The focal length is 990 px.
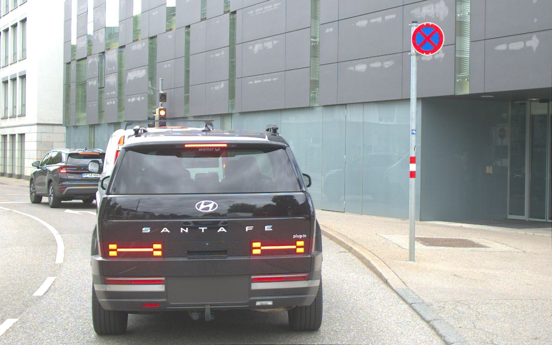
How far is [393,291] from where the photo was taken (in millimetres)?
10673

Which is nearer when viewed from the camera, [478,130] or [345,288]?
[345,288]

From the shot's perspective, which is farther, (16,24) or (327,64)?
(16,24)

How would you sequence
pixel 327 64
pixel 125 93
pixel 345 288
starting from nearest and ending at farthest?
pixel 345 288
pixel 327 64
pixel 125 93

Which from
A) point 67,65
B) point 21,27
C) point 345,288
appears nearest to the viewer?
point 345,288

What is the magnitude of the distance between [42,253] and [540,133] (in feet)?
41.0

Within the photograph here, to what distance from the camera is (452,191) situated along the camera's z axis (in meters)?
22.4

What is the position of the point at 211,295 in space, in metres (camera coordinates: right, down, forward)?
(-0.48, 0.96, 7.53)

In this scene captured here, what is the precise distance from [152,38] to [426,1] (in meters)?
19.2

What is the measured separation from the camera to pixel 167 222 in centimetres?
727

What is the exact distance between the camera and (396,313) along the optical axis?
30.9 ft

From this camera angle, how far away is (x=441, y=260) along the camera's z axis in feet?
42.9

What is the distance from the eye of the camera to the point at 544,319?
8841 millimetres

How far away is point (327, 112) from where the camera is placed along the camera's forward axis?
26.4 meters

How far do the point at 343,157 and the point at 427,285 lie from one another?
14874 millimetres

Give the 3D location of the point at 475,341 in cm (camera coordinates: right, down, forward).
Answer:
(160, 136, 783)

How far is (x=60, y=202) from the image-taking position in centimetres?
2735

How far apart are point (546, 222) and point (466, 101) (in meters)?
3.29

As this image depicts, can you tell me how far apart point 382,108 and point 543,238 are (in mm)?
6917

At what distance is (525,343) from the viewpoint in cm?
778

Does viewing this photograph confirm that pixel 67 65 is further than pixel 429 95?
Yes

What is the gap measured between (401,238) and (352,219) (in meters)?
4.88

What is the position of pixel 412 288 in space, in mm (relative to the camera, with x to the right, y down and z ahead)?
(1519, 1302, 10768)
